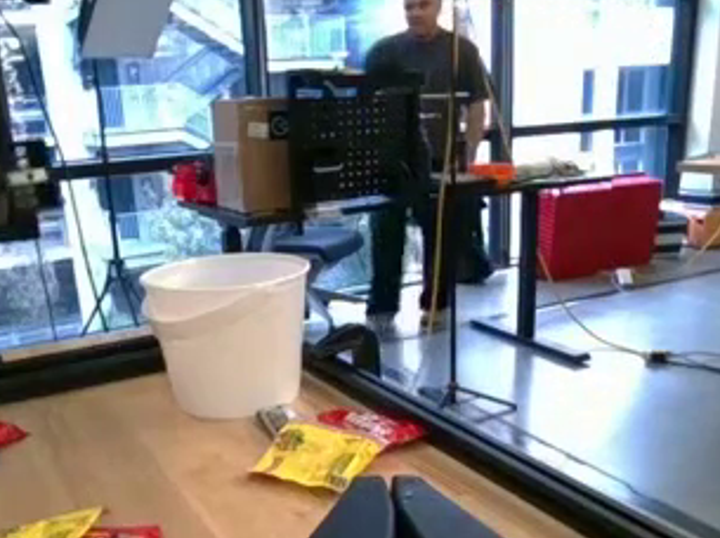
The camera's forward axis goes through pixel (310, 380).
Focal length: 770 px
Q: Tell me the x, y and z of the yellow candy packet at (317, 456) as seen from the camera, in centimeters, with x right, y forward, z up.
A: (-0.5, 54.2, -5.5)
